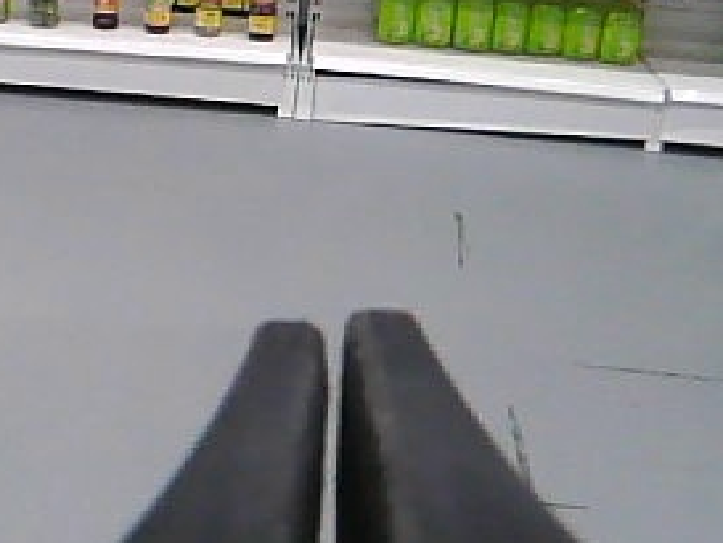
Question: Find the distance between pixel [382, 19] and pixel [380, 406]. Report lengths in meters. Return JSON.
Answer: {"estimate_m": 3.207}

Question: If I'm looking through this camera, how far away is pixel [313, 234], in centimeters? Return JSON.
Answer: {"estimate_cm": 252.4}

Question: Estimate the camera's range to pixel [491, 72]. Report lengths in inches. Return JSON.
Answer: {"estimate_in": 125.3}

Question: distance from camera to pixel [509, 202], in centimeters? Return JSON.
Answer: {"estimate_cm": 278.2}

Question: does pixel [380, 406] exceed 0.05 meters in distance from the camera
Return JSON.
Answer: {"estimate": true}

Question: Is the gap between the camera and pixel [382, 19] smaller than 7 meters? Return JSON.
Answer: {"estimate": true}

